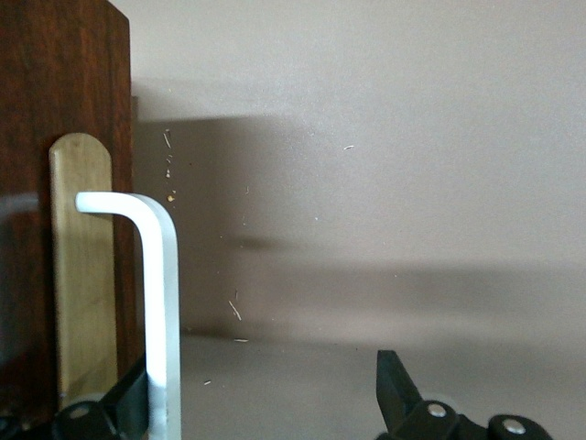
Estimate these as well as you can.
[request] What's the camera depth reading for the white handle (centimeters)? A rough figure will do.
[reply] I'd estimate 12 centimetres.
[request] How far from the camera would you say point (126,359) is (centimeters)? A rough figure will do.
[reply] Maybe 17 centimetres.
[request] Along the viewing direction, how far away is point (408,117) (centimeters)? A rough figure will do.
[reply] The depth is 24 centimetres.
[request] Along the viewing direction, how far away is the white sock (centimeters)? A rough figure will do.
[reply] I can't answer that: there isn't a white sock in the photo.
